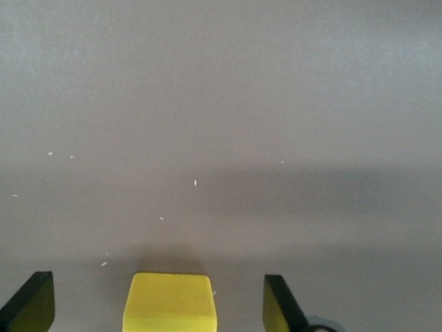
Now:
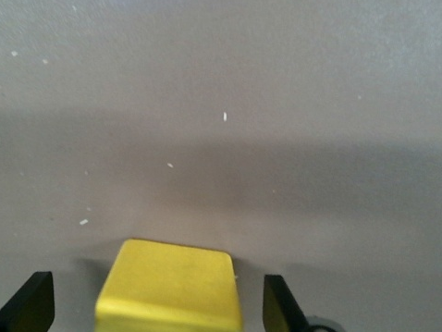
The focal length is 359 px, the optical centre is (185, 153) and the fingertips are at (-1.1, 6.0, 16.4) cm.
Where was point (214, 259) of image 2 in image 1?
[198, 280]
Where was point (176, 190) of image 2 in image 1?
[167, 235]
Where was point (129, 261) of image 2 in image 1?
[140, 287]
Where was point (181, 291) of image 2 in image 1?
[176, 304]
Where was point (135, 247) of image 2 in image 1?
[142, 277]
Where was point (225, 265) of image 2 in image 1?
[205, 285]
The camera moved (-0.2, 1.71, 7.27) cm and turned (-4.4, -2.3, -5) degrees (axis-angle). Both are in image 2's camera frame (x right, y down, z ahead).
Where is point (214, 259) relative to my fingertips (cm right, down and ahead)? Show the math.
Match in image 1: (198, 280)
Lens distortion: small
Without the rotation = (198, 280) rotated by (4.4, 2.3, 5) degrees = (202, 251)
Disparity in x = 202 - 214 = -12 px
Pixels from centre = 202 - 185 = 17 px
Depth = (focal length * move right - pixels from centre * move ahead) / disparity = (359 * (-0.2) - 17 * 7.27) / (-12) = (-71.8 - 123.59) / (-12) = -195.39 / (-12) = 16.3 cm
Right of the camera = (x - centre x) * depth / focal length = (214 - 185) * 16.3 / 359 = 1.3 cm
Down from the camera = (y - centre y) * depth / focal length = (259 - 153) * 16.3 / 359 = 4.8 cm
From the fingertips = (right, down, depth) - fingertips = (1.3, 4.8, 16.3) - (-1.1, 6.0, 16.4) = (2.4, -1.2, -0.1) cm
Between the fingers? maybe
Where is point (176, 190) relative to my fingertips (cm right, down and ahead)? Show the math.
Match in image 1: (167, 235)
Lens distortion: small
Without the rotation = (167, 235) rotated by (4.4, 2.3, 5) degrees = (176, 205)
Disparity in y = 205 - 190 = 15 px
Pixels from centre = 205 - 153 = 52 px
Depth = (focal length * move down - pixels from centre * move ahead) / disparity = (359 * 1.71 - 52 * 7.27) / 15 = (613.89 - 378.04) / 15 = 235.85 / 15 = 15.7 cm
Right of the camera = (x - centre x) * depth / focal length = (176 - 185) * 15.7 / 359 = -0.4 cm
Down from the camera = (y - centre y) * depth / focal length = (190 - 153) * 15.7 / 359 = 1.6 cm
From the fingertips = (right, down, depth) - fingertips = (-0.4, 1.6, 15.7) - (-1.1, 6.0, 16.4) = (0.7, -4.4, -0.7) cm
Between the fingers? no
